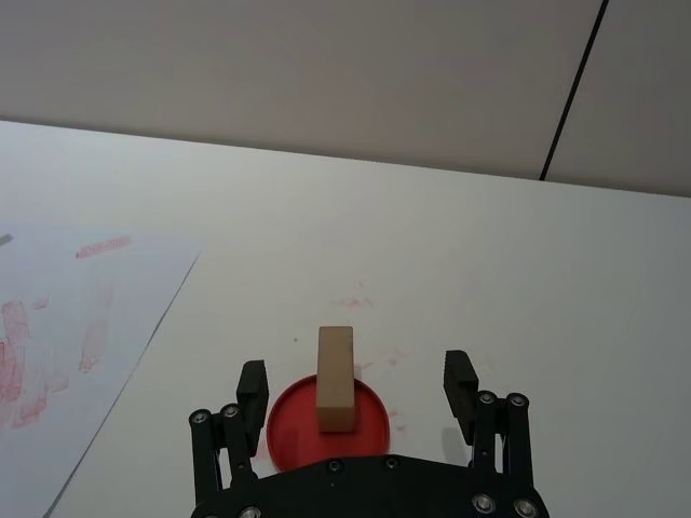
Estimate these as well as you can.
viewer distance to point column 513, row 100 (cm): 36.3
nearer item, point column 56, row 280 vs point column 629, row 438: point column 629, row 438
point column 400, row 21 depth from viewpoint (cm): 33.8
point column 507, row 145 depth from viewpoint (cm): 39.3
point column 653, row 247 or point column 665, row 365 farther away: point column 653, row 247
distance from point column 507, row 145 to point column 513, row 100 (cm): 4.3
